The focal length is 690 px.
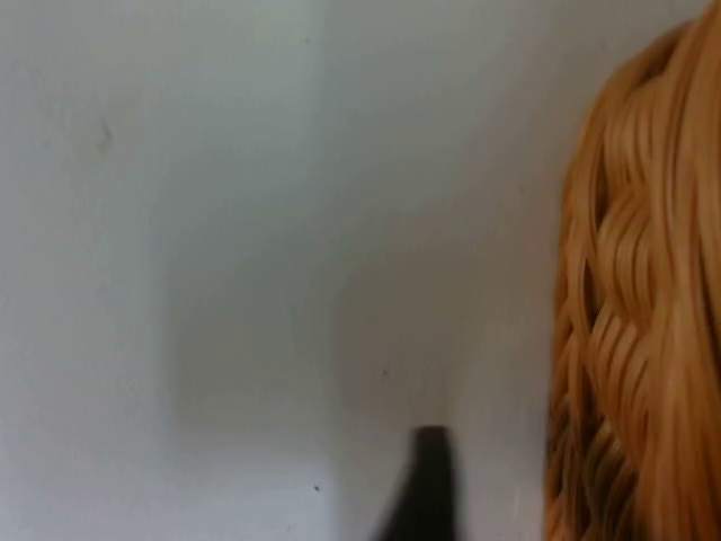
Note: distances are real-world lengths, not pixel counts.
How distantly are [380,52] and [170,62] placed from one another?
0.120ft

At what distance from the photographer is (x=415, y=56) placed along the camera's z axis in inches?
5.02

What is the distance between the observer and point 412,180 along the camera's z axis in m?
0.13

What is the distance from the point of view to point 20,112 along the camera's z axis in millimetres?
109

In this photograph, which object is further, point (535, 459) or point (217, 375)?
point (535, 459)

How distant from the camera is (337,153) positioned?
0.13 metres

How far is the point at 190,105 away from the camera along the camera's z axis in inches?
4.61

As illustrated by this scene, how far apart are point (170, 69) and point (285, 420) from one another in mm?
68

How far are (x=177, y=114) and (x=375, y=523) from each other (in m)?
0.09

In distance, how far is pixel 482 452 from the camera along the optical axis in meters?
0.15

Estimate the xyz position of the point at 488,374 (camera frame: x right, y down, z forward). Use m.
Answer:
(0.026, 0.019, 0.146)

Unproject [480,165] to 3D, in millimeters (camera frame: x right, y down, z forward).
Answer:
(23, -23, 136)

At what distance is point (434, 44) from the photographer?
0.421ft

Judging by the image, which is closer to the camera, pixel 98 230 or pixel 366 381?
pixel 98 230

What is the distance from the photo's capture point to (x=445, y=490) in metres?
0.12
